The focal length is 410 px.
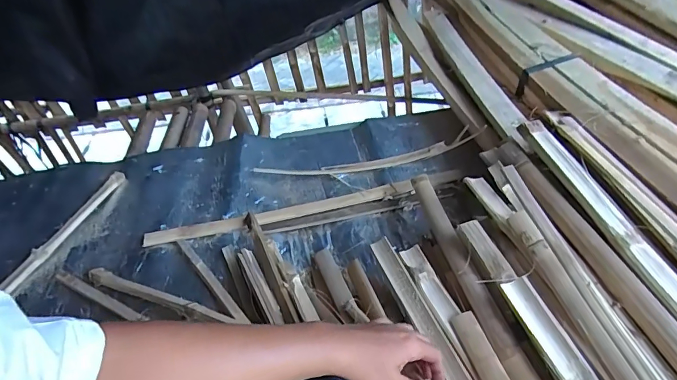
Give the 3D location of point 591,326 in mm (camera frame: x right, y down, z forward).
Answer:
(280, 152, 458)

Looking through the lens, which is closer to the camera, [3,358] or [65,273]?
[3,358]

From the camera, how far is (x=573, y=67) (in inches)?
33.06

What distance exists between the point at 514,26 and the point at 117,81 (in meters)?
1.127

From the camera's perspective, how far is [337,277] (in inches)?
25.80

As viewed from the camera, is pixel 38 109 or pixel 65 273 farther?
pixel 38 109

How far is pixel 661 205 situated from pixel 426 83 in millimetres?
1440

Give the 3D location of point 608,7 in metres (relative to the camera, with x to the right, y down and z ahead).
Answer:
(0.710, -0.482, 1.088)

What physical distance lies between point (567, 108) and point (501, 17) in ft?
1.681

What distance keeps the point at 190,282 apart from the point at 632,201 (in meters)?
0.669

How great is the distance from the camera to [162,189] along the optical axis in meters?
0.876

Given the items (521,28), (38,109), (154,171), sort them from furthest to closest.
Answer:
(38,109)
(521,28)
(154,171)

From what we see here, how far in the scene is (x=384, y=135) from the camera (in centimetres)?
102.2

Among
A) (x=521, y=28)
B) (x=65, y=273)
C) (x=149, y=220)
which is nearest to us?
(x=65, y=273)

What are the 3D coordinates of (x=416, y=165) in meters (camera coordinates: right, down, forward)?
(0.168, -0.053, 0.890)

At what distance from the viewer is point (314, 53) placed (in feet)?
5.465

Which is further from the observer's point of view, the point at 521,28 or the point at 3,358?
the point at 521,28

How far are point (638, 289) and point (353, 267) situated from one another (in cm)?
36.8

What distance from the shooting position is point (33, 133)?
65.13 inches

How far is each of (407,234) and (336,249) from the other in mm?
131

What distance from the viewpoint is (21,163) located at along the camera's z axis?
1690mm

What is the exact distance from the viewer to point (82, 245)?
77.2 centimetres

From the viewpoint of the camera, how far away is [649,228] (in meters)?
0.517
